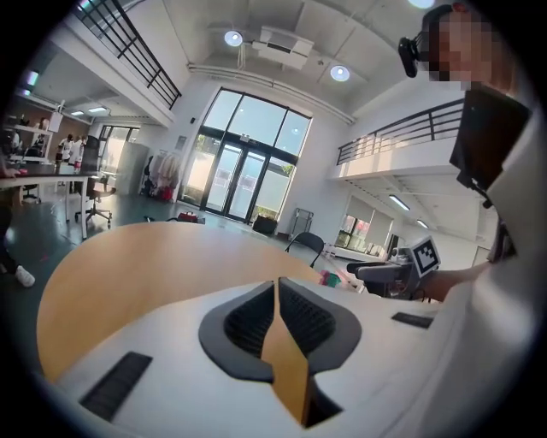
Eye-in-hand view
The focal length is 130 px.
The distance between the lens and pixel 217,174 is 12.1 feet.
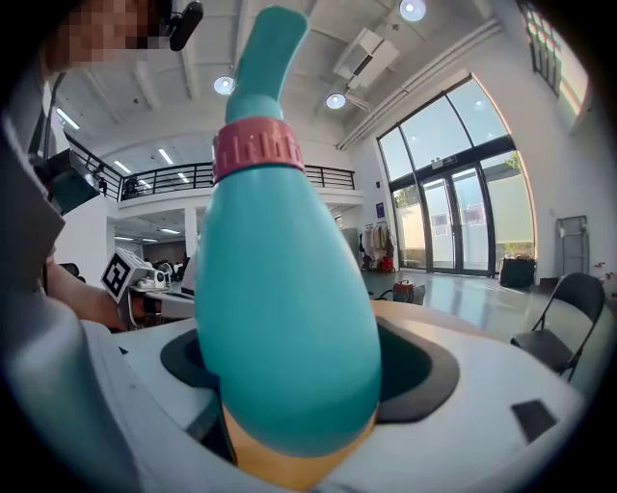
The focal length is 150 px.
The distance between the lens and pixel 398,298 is 5.5 feet.
